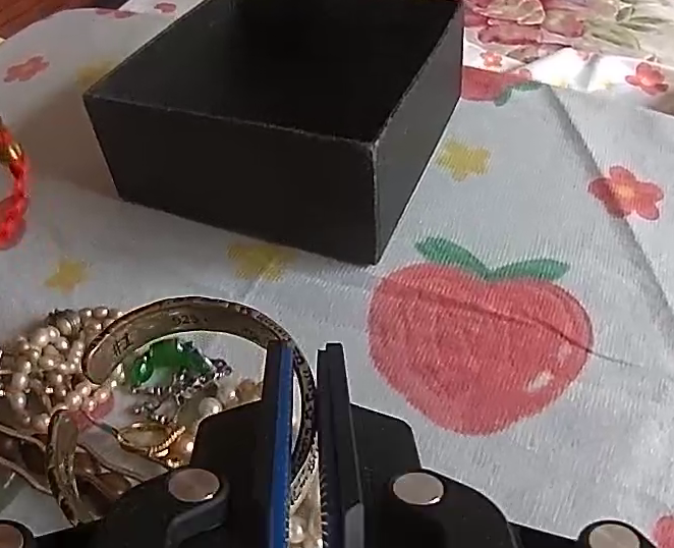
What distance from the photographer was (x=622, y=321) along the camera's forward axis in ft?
0.69

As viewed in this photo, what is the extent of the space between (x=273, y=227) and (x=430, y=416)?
0.10 metres

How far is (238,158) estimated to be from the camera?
22.2 cm

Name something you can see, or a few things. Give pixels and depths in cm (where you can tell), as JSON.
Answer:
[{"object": "open black box", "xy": [277, 131], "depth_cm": 20.6}, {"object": "wide metal bangle", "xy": [205, 322]}]

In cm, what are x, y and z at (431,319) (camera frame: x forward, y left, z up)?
(21.9, -3.3, -1.6)

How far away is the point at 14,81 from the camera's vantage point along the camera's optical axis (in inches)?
14.55

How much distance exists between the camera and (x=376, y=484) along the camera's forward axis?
0.09 metres

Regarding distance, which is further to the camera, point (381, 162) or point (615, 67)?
point (615, 67)

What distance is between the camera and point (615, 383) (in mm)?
194

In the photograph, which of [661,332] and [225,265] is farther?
[225,265]

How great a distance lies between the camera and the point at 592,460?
17.7 centimetres

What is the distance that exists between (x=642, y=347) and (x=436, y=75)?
13.4cm

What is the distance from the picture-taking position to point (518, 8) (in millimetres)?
997

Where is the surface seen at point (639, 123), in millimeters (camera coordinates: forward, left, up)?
(290, -157, 73)

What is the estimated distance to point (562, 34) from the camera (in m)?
0.93

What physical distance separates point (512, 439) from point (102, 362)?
0.399ft

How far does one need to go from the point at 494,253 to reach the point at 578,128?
101 mm

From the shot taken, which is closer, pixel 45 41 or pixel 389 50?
pixel 389 50
